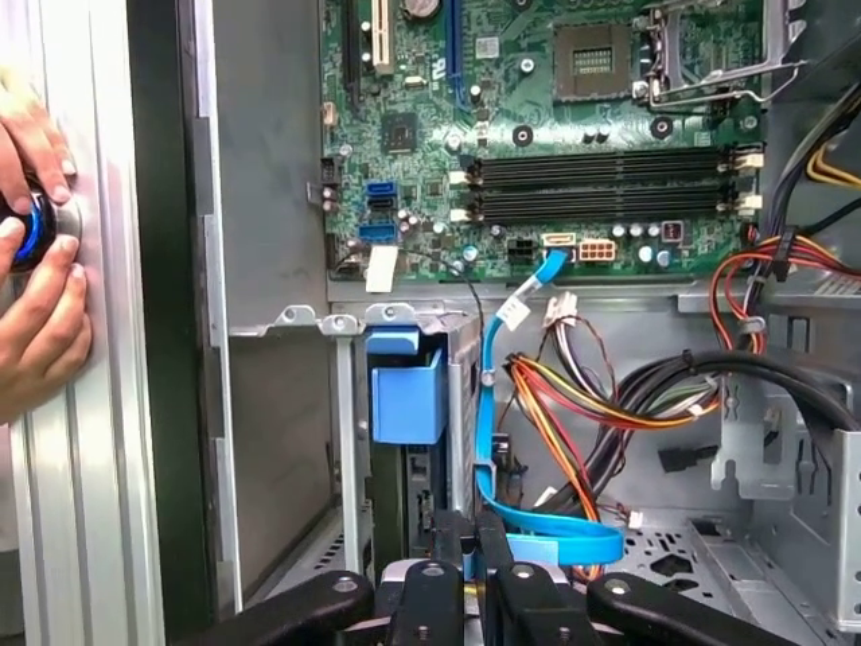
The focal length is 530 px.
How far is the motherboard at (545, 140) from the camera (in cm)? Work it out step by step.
Actual span ≈ 24.3 cm
Endpoints: (324, 140), (762, 140)
Apparent span = 762 - 324 = 438 px
Depth = focal length · actual span / apparent span = 530 · 24.3 / 438 = 29.4 cm
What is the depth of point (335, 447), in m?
0.348
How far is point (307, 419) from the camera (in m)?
0.306
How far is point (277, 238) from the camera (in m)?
0.271
